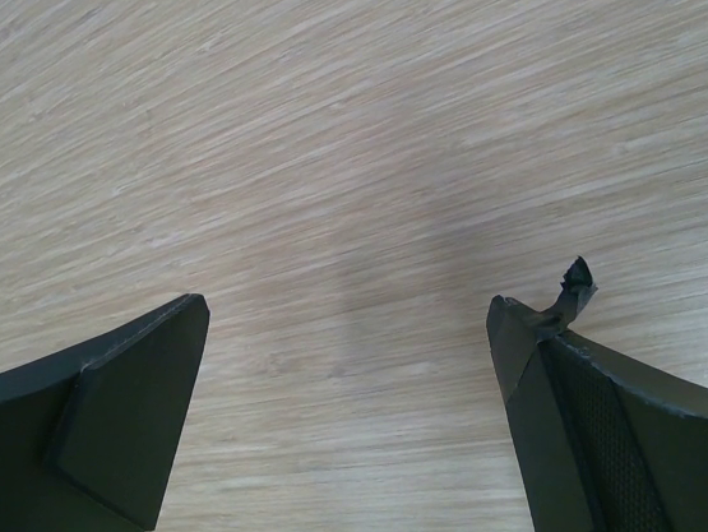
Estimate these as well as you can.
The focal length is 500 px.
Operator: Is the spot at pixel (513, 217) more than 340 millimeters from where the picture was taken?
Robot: nope
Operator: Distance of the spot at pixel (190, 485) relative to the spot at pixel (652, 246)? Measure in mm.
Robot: about 244 millimeters
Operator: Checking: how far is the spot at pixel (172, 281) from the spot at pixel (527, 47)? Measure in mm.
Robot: about 213 millimeters
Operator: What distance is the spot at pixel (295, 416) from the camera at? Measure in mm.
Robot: about 239 millimeters
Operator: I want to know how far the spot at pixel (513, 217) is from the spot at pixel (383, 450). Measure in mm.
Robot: about 114 millimeters
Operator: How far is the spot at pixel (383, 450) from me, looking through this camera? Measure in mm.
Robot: about 219 millimeters
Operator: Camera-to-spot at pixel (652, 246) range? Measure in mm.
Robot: about 179 millimeters
